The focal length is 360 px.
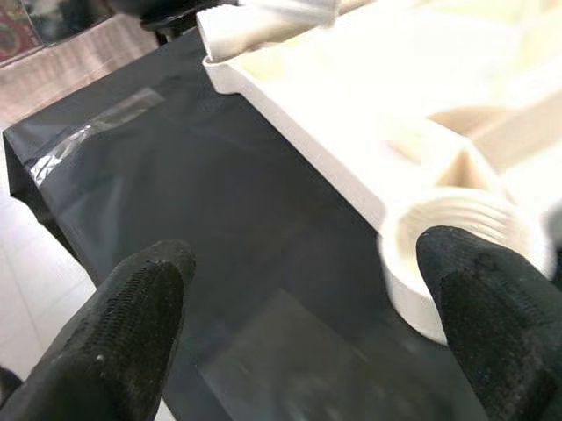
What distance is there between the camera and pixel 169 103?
44.5 cm

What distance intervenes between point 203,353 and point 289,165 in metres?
0.16

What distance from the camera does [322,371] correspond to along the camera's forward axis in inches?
6.82

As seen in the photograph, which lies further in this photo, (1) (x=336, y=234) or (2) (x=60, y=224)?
(2) (x=60, y=224)

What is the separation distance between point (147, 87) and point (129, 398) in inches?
20.28

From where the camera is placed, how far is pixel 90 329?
6.2 cm

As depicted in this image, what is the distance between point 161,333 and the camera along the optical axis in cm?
7.5

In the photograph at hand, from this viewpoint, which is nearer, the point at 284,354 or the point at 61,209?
the point at 284,354

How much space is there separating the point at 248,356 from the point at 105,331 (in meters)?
0.14

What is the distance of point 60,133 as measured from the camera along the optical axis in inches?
18.44

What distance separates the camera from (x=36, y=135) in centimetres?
48.8

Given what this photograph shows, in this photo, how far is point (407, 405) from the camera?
0.15m

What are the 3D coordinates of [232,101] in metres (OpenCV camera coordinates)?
(-0.056, -0.117, 0.385)

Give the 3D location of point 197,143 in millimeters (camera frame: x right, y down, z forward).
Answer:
(-87, -66, 356)

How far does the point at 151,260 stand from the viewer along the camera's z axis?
0.08 meters

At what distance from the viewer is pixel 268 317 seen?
0.20 metres

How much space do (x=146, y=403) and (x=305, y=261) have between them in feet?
0.52

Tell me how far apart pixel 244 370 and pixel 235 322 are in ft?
0.10

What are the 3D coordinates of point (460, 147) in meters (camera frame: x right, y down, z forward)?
(0.094, -0.033, 0.190)

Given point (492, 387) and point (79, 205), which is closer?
point (492, 387)

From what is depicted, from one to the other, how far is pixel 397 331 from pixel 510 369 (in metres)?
0.12

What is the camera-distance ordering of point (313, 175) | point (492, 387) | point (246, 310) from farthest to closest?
point (313, 175), point (246, 310), point (492, 387)

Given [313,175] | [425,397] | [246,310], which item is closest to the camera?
[425,397]
